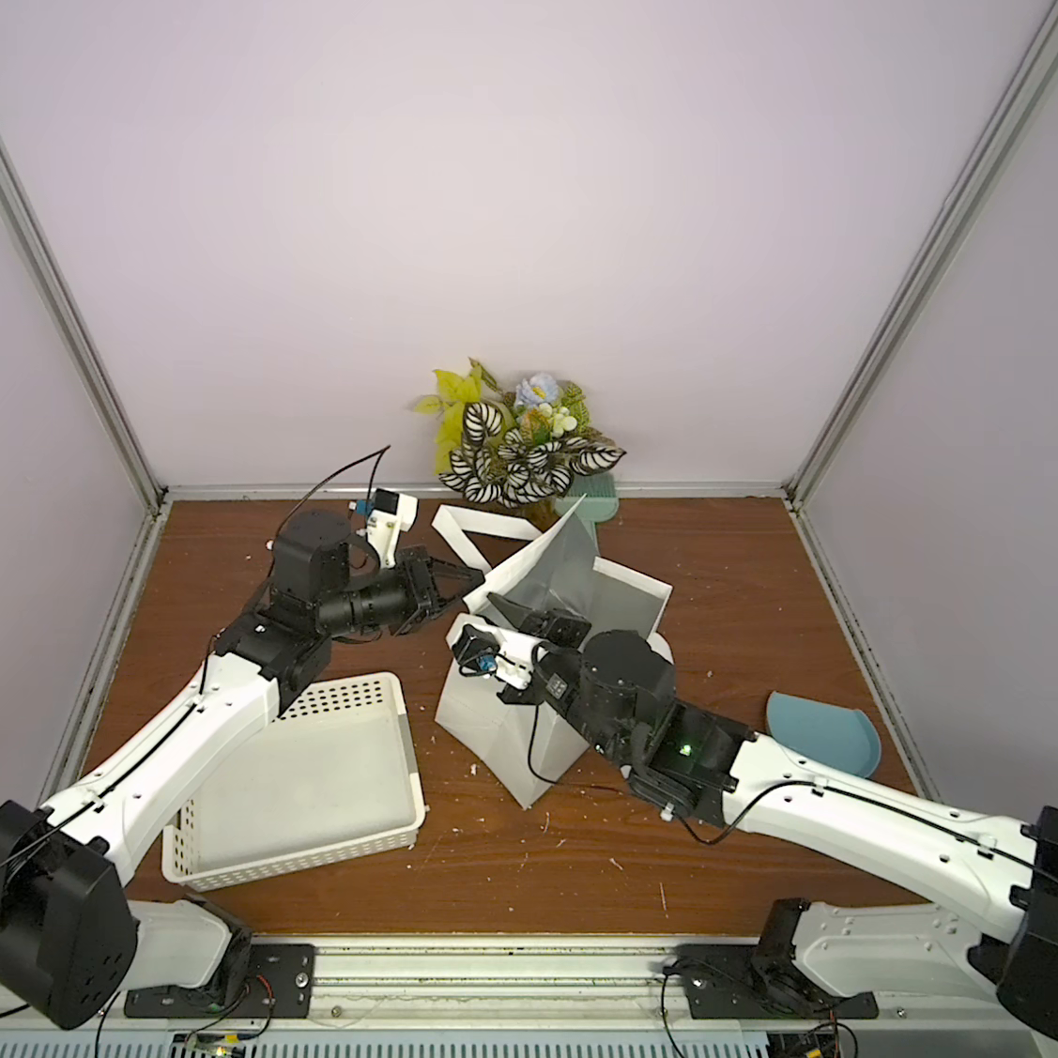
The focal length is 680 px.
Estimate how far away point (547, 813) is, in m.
0.867
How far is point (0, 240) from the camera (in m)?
0.871
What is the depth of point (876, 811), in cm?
46.7
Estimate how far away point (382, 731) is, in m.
0.937
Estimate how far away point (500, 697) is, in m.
0.651
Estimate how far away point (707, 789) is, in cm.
51.9
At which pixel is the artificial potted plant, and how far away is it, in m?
(523, 446), 0.947 m
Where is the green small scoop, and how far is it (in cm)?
(598, 502), 121.2 cm
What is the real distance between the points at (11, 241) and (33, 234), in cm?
2.9
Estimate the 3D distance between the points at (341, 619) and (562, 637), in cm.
20.8
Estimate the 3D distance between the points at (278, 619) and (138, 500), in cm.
77.1
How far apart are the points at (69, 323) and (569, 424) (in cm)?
73.5
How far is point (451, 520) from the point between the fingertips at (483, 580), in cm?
8.2
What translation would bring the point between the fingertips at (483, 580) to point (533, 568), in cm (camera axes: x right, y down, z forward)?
6.3, -1.2, 5.9
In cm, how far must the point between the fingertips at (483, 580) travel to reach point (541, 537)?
9.5
